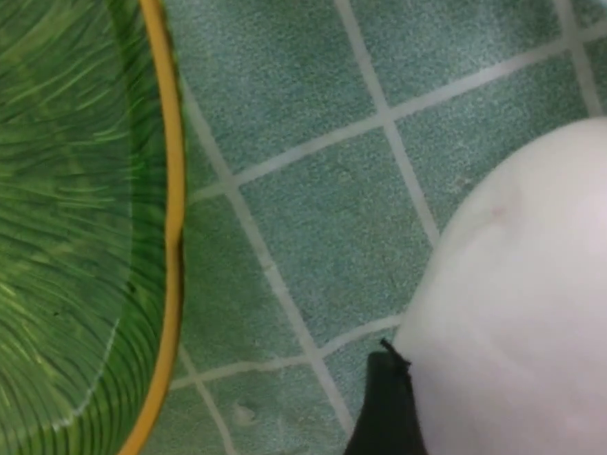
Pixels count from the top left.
Checking pixel (257,91) against pixel (597,162), the one with less depth is pixel (597,162).
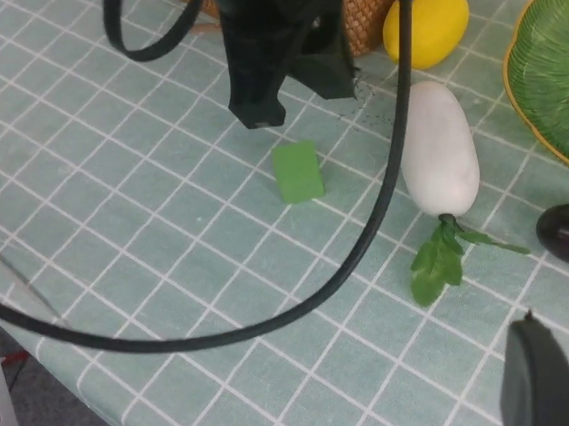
Checking pixel (489,353) against pixel (392,36), the one with less depth is pixel (489,353).
